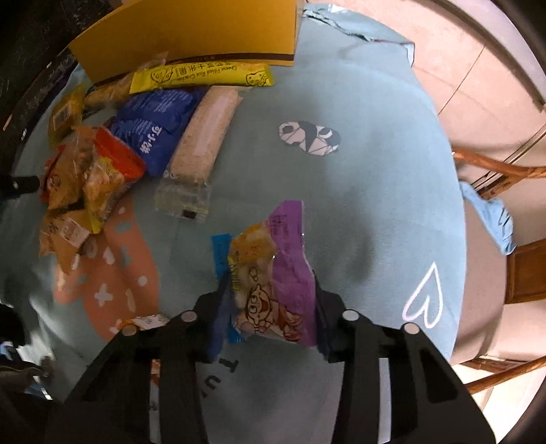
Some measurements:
> Which is nearest the camera out of the surface at 270,276 and the surface at 124,102?
surface at 270,276
> Find a purple snack packet. Give the pixel, then the depth in centimetres.
273,273, 9.3 centimeters
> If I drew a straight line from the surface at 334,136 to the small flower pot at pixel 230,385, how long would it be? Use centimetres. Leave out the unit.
Can't see any small flower pot
